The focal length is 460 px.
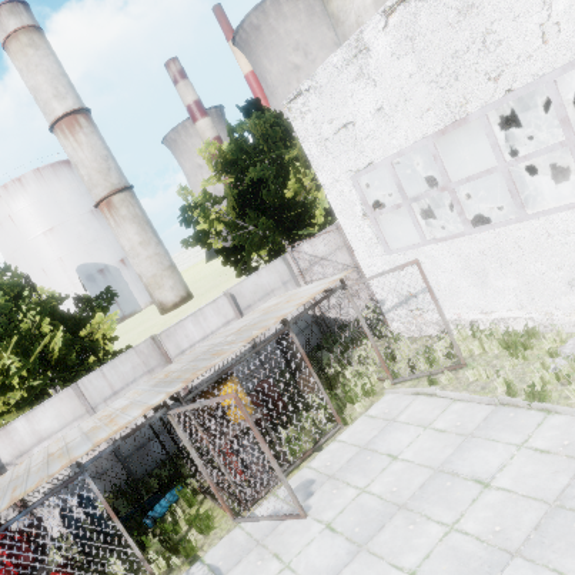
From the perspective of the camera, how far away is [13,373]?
41.7 feet

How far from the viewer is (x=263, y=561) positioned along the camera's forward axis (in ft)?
26.1

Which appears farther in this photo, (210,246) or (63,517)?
(210,246)

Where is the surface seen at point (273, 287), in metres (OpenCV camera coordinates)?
(-0.61, 0.05, 17.09)

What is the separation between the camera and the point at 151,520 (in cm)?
1074

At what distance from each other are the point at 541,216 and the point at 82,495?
40.5 ft

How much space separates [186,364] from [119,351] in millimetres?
4971

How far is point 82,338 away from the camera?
14.7 m

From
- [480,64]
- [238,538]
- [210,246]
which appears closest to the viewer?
[238,538]

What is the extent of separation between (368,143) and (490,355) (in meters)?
6.04

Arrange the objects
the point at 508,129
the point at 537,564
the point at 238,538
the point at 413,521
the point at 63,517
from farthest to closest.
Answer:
the point at 508,129
the point at 63,517
the point at 238,538
the point at 413,521
the point at 537,564

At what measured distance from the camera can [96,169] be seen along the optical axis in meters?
57.3

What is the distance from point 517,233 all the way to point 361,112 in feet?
15.4

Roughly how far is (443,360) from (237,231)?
1046cm

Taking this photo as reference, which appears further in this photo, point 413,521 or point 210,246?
point 210,246

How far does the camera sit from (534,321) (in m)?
11.2

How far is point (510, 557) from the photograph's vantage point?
6114 mm

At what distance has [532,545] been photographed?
6.14 m

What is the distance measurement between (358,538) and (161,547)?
4587 mm

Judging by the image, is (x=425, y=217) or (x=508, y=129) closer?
(x=425, y=217)

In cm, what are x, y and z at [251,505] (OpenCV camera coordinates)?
(-82, 486, 976)

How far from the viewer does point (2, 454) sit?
11.8 meters

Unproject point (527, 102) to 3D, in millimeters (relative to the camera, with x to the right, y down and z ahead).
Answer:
(9327, -7232, 19798)
